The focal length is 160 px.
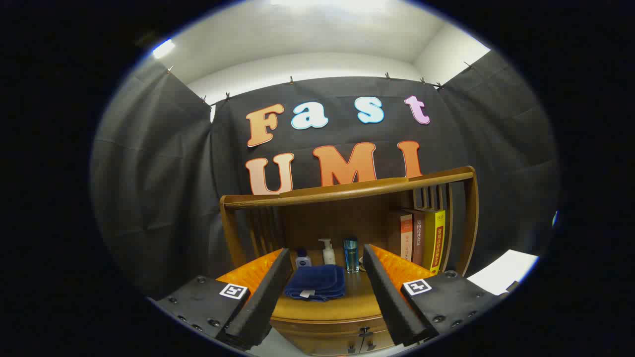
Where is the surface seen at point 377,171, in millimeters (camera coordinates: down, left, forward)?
(-88, -317, 881)

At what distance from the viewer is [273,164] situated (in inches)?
36.16

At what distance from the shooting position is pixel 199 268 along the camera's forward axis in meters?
0.596

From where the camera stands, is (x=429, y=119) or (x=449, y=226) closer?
(x=449, y=226)

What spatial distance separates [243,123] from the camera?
3.130 feet

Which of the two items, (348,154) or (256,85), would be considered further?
(256,85)

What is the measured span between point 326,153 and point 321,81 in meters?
0.678

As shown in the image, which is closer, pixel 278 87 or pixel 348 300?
pixel 348 300

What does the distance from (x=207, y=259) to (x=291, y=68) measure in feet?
5.729

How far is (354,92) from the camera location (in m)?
0.940

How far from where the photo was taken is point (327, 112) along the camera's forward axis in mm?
928

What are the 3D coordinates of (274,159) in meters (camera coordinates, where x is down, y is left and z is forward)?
(-0.176, 0.279, 0.923)

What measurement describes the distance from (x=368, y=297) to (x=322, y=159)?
789 millimetres

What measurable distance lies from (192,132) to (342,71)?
1256mm

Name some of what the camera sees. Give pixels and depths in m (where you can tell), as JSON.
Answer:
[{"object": "blue tumbler", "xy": [350, 254], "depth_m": 0.557}, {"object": "folded dark blue towel", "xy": [316, 282], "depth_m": 0.422}, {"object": "small blue bottle", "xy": [303, 258], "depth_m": 0.577}, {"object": "white pump bottle", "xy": [328, 252], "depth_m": 0.579}, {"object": "countertop", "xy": [327, 307]}, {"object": "curved wooden rail", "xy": [347, 191]}]

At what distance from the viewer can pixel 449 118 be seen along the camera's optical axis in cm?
89.6

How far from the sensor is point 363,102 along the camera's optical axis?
92.7 cm

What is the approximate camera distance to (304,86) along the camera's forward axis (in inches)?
37.99
